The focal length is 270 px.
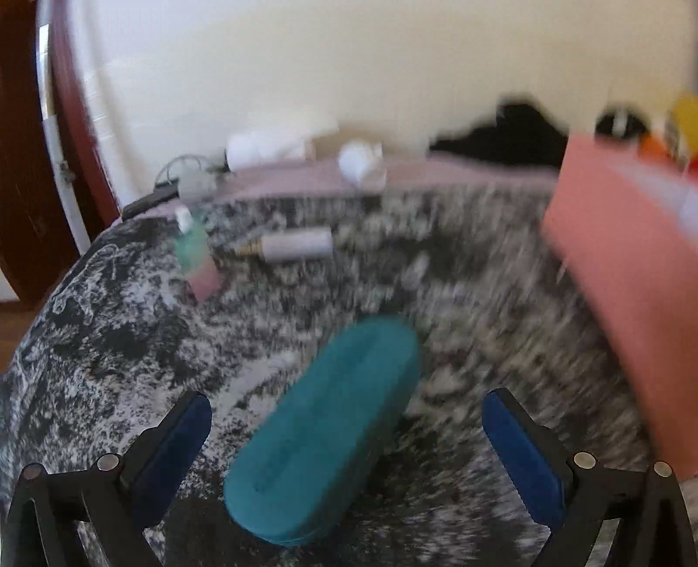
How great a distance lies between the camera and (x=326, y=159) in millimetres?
532

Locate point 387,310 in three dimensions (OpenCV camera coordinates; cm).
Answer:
(3.4, 1.4, 26.3)

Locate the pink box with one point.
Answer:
(624, 279)

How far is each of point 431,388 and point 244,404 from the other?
0.130 metres

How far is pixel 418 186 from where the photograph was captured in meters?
0.425

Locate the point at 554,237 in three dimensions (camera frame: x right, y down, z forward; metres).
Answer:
(0.246, -0.066, 0.312)

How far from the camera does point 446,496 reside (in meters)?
0.150

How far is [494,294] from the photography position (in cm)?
26.8

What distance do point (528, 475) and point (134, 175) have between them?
874 millimetres

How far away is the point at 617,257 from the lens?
0.681 feet

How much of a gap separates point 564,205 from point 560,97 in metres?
0.431

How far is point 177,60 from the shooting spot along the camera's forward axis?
44.5 cm

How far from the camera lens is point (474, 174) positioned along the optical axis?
459 millimetres

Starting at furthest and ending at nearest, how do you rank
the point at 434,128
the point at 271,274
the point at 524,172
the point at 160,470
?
the point at 434,128 > the point at 524,172 > the point at 271,274 > the point at 160,470

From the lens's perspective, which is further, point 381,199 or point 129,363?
point 381,199

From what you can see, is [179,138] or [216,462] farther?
[179,138]

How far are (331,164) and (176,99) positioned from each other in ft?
1.269

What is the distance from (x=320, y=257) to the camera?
319 millimetres
